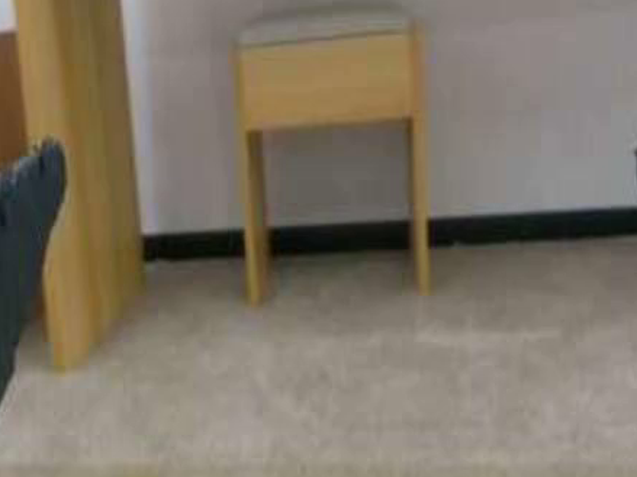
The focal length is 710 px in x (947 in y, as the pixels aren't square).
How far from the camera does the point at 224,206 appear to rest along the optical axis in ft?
5.255

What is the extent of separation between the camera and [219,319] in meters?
1.327

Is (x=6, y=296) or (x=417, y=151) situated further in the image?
(x=417, y=151)

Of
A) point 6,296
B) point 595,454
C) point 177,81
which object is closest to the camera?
point 6,296

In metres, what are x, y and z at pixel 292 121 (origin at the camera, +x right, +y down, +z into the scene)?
(-0.048, -0.166, 1.299)

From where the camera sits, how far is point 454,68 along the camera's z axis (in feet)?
4.940

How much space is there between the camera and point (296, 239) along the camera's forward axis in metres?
1.574

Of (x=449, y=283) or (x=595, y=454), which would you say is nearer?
(x=595, y=454)

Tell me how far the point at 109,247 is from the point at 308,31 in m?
0.497

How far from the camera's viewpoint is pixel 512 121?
4.947ft

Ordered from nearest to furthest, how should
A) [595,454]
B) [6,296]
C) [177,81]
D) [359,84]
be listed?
[6,296]
[595,454]
[359,84]
[177,81]

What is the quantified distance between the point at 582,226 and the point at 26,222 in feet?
5.009

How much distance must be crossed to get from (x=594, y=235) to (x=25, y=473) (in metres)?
1.149

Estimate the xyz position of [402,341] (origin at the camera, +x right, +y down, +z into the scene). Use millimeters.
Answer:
(138, 124, 1185)

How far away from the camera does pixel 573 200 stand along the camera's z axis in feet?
4.975

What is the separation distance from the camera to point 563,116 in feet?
4.902

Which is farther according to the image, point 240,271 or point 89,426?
point 240,271

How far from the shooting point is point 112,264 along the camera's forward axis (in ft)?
4.522

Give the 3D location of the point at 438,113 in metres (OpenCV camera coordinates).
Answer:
(0.259, -0.205, 1.523)

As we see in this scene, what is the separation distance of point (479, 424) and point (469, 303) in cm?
33.6

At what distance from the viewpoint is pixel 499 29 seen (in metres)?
1.482

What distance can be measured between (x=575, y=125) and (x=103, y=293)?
3.263 feet

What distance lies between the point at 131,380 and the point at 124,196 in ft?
1.310
